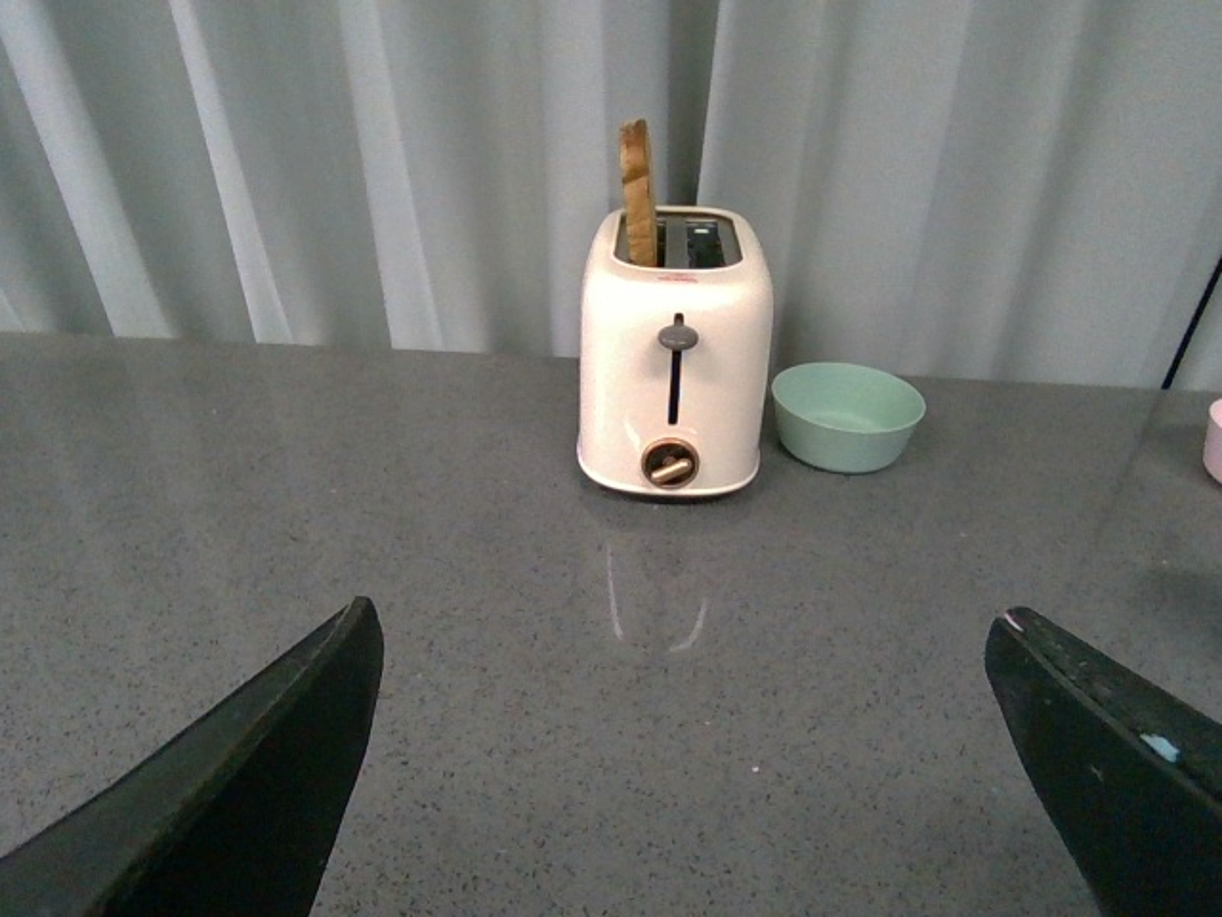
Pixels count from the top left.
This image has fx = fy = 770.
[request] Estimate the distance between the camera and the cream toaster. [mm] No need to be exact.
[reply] 460 millimetres
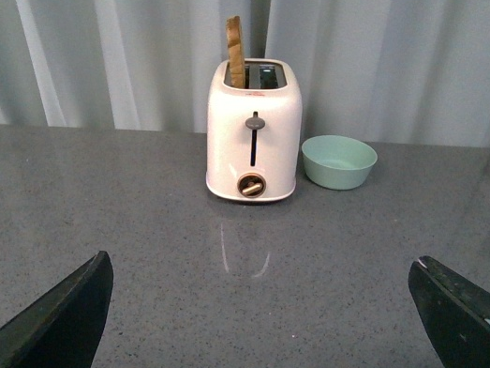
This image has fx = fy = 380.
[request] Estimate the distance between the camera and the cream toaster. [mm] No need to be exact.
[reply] 452 millimetres
